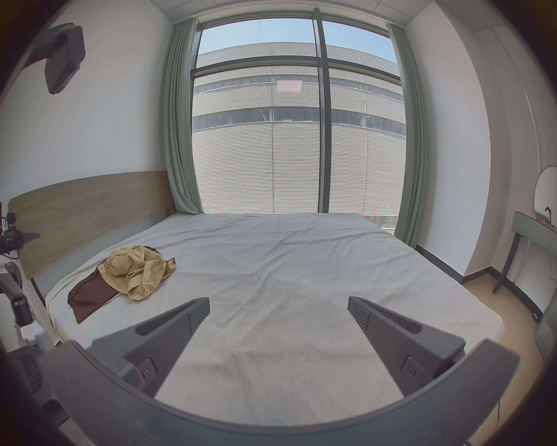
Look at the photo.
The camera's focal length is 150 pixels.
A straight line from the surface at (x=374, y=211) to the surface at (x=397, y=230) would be 34 centimetres long.
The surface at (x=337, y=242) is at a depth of 81 centimetres.
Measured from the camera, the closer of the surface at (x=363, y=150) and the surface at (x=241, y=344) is the surface at (x=241, y=344).
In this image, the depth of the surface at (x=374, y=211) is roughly 147 centimetres.
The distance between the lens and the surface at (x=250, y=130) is 135 centimetres.
